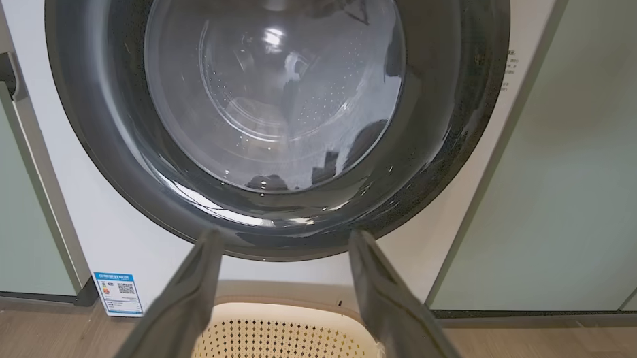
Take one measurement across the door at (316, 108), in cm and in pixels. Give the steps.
Real span ≈ 47.2 cm
Edge pixels: (64, 108), (492, 108)
Span in pixels = 492 - 64 = 428 px
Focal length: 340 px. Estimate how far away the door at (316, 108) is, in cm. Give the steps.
Depth = focal length * real span / span in pixels = 340 * 47.2 / 428 = 37.5 cm
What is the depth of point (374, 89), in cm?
39.4
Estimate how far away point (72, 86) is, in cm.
35.4
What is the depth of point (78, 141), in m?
0.436
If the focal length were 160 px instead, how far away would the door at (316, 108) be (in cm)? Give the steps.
Depth = focal length * real span / span in pixels = 160 * 47.2 / 428 = 17.6 cm
